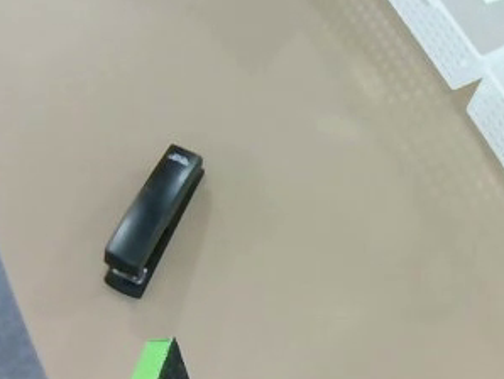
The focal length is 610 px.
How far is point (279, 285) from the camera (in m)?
0.484
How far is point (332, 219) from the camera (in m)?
0.513
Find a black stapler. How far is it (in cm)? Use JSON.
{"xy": [141, 239], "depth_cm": 42.2}
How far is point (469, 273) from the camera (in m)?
0.512
